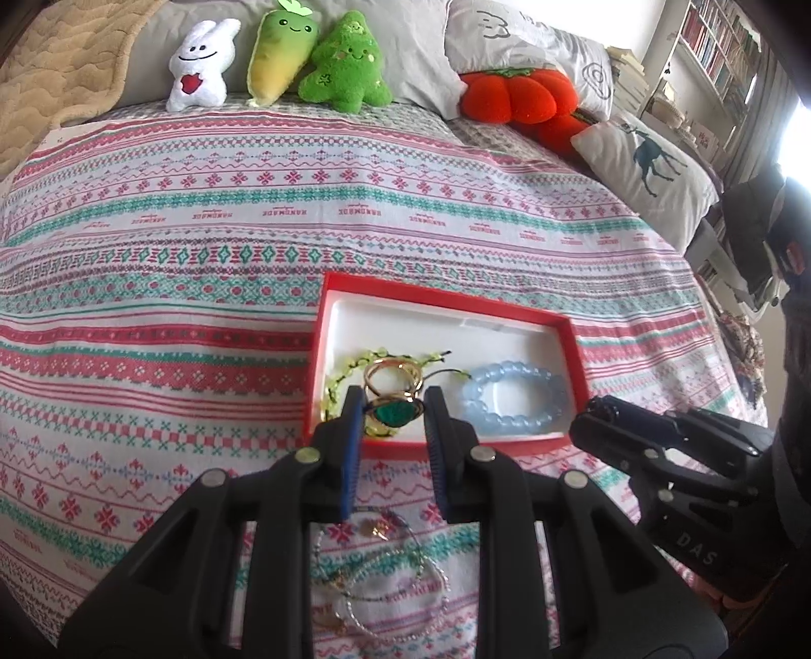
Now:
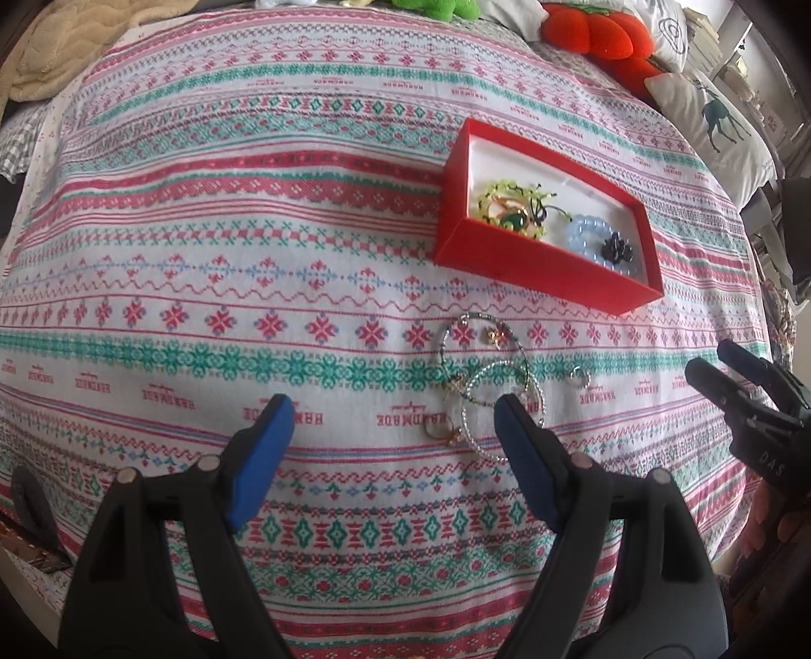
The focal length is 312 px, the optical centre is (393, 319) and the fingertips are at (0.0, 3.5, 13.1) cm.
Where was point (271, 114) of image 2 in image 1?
[138, 273]
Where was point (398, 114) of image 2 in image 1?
[266, 261]
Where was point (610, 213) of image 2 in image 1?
[525, 342]
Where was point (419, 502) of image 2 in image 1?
out of view
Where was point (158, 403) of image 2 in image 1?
[77, 576]
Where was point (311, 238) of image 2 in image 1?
[172, 437]
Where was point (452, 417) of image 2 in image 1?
[337, 608]
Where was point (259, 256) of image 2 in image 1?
[128, 457]
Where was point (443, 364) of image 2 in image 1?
[320, 563]
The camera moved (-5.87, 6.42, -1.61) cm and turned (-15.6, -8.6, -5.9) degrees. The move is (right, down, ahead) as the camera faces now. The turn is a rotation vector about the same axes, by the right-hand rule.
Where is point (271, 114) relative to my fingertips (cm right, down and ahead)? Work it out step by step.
Match in image 1: (138, 273)
Lens distortion: too large to triangulate
Depth ≈ 19.7 cm
Right of the camera ≈ -9.7 cm
Down from the camera ≈ -16.5 cm
Offset = (right, down, depth) − fingertips = (-9.7, -16.5, 19.7) − (0.0, 3.5, 13.1) = (-9.7, -20.0, 6.6) cm
Between the fingers? no
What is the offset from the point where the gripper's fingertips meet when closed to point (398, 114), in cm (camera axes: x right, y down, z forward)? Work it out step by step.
Match in image 1: (266, 261)
Lens distortion: too large to triangulate
Depth ≈ 22.3 cm
Right of the camera ≈ 0.4 cm
Down from the camera ≈ -17.4 cm
Offset = (right, down, depth) − fingertips = (0.4, -17.4, 22.3) − (0.0, 3.5, 13.1) = (0.4, -20.9, 9.2) cm
Between the fingers? no
